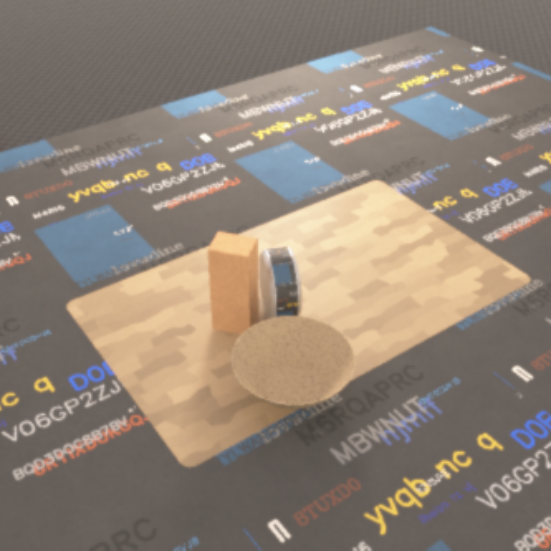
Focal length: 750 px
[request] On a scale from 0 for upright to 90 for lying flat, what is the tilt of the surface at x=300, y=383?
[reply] ~90°
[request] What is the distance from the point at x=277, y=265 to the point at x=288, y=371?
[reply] ~11.6 cm
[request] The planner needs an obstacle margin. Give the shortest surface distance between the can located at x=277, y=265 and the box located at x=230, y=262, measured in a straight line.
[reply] ~0.8 cm
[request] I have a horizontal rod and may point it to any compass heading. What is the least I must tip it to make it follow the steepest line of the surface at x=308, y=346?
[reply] ~51°
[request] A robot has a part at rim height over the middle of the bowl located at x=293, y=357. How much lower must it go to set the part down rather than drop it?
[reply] ~4.3 cm
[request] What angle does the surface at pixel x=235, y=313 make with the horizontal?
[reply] ~90°
